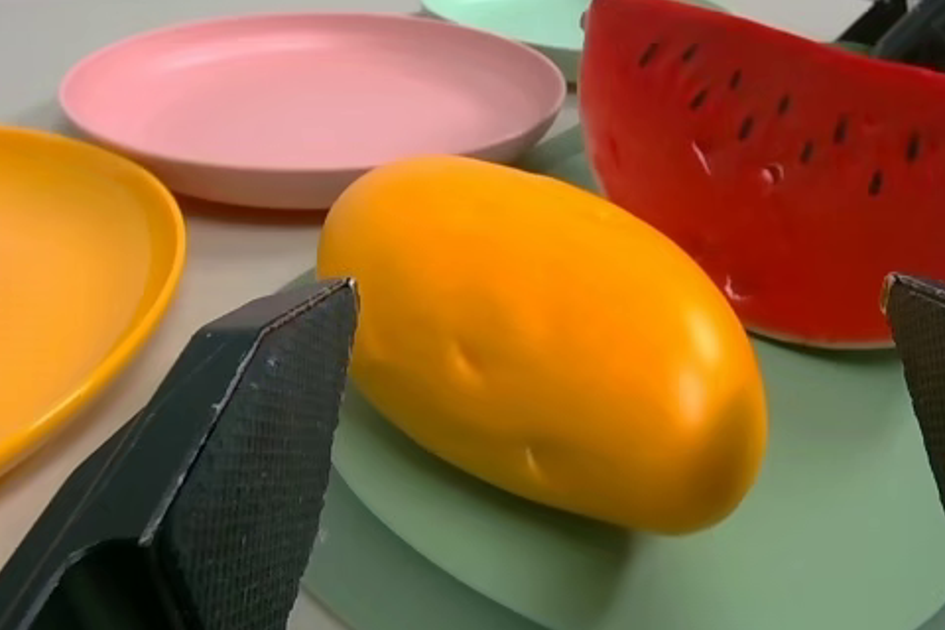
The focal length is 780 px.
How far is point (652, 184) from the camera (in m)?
0.199
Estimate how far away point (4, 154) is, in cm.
24.7
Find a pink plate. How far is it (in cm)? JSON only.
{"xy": [402, 85], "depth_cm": 36.7}
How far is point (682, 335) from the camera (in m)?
0.125
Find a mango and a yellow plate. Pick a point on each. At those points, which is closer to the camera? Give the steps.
Mango: pixel (546, 341), depth ≈ 12.5 cm
Yellow plate: pixel (48, 211), depth ≈ 23.4 cm
Compare the depths: 12.5 < 23.4
Answer: mango
